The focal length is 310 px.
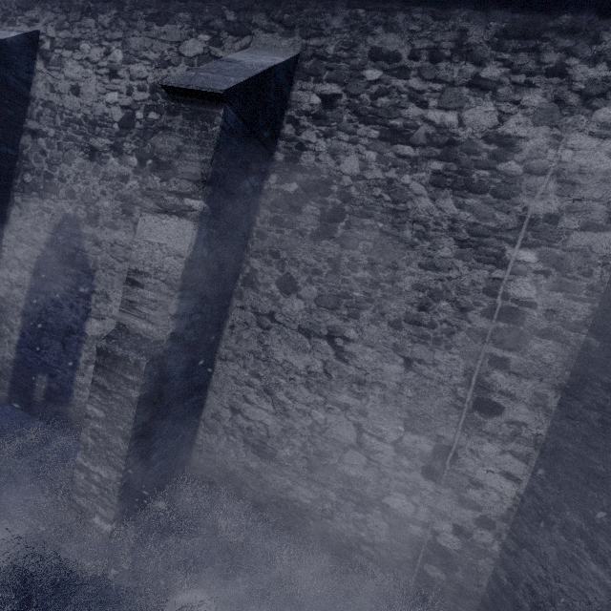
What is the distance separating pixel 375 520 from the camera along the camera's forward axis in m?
3.57

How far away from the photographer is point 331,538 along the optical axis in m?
3.72

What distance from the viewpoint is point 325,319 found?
3.65 meters

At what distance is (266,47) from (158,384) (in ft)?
13.5

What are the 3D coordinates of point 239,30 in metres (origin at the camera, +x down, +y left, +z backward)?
(-3.44, 0.83, -3.82)

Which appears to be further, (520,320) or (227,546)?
(227,546)

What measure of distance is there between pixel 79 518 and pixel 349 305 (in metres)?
3.60

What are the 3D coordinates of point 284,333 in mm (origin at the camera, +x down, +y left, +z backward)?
(349, 255, -3791)

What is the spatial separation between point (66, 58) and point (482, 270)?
6508mm

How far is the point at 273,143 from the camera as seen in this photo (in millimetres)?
3664

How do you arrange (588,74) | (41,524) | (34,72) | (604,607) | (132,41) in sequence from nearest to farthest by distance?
1. (604,607)
2. (588,74)
3. (41,524)
4. (132,41)
5. (34,72)

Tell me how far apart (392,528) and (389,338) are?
2.20 metres

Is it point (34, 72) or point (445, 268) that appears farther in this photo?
point (34, 72)

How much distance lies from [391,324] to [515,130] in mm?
2299

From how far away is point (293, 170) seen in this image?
3689mm

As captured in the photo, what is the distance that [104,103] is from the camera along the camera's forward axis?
441cm

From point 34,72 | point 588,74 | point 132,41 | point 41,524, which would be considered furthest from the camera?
point 34,72

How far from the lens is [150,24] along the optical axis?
4156mm

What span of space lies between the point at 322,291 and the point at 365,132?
6.12 feet

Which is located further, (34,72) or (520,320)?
(34,72)

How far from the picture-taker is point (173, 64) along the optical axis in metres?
4.08

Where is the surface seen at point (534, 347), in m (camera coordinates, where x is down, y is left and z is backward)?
(0.43, -2.31, -3.08)

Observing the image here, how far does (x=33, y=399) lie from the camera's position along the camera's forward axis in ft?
16.4
